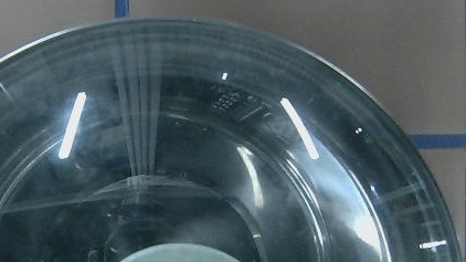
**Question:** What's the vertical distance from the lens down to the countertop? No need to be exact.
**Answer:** The camera is at 13 inches.

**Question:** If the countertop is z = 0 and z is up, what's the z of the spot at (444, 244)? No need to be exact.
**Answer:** Its height is 6 inches.

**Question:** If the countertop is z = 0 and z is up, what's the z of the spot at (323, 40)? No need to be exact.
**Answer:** Its height is 0 inches.

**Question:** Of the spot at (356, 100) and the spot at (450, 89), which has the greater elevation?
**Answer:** The spot at (356, 100) is higher.

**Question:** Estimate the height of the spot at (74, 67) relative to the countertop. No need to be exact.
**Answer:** Its height is 5 inches.

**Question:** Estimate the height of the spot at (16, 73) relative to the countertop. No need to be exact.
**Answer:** Its height is 6 inches.

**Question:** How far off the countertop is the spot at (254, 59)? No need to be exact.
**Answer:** It's 6 inches up.

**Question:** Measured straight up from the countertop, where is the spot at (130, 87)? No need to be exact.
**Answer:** It's 5 inches up.

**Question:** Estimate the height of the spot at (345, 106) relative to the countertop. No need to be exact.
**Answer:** Its height is 6 inches.

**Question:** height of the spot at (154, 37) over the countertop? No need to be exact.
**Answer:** It's 6 inches up.

